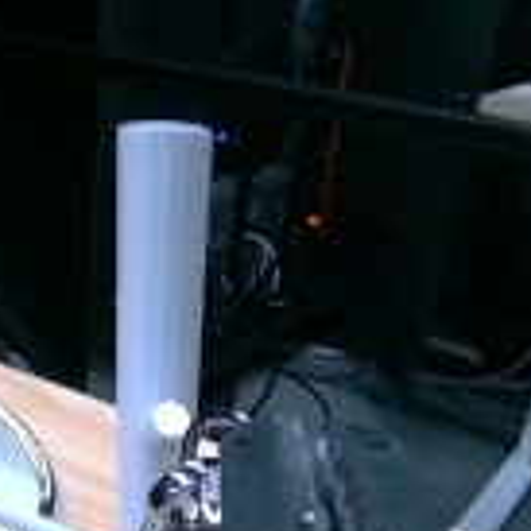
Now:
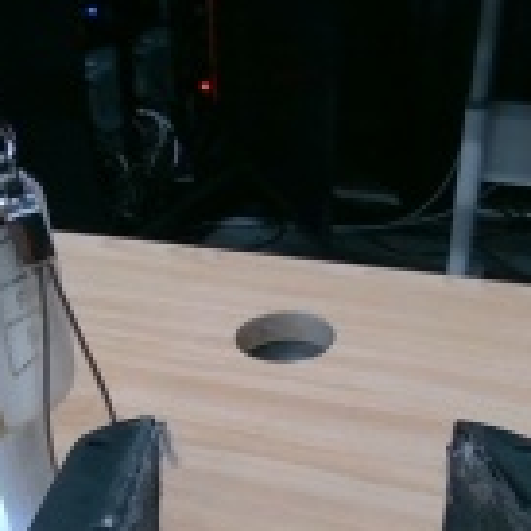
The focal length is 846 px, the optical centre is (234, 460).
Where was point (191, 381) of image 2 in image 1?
out of view
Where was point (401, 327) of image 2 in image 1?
out of view
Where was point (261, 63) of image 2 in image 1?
[372, 215]
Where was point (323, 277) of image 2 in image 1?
out of view
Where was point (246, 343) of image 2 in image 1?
out of view
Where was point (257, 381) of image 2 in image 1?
out of view
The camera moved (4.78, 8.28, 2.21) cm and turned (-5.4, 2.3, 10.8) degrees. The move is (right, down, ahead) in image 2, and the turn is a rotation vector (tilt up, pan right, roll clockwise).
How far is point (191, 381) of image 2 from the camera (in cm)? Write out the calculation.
Match in image 1: out of view, so can't triangulate
Depth by eye ≈ 39.5 cm
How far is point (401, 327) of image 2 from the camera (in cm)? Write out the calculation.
Match in image 1: out of view, so can't triangulate
Depth by eye ≈ 42.2 cm
